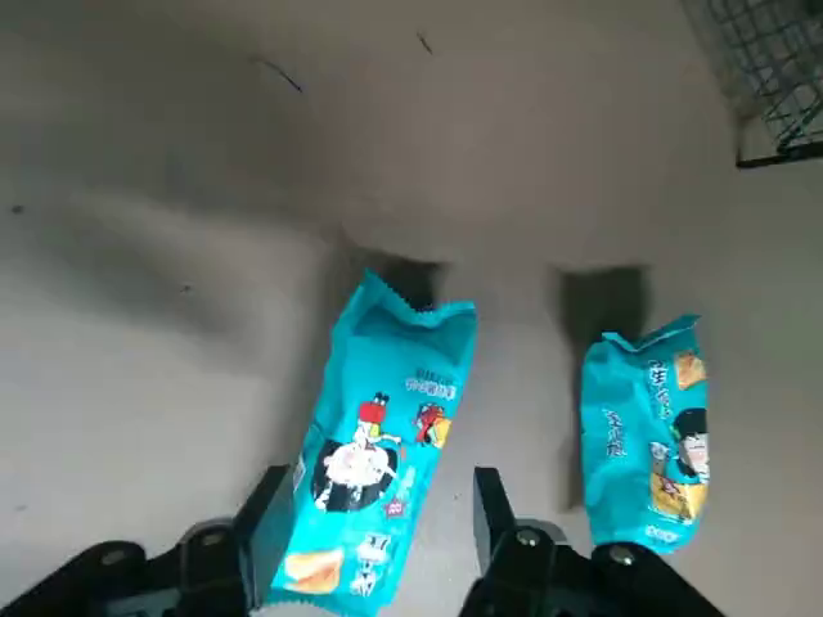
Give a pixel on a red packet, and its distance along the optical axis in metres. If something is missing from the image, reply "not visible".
not visible
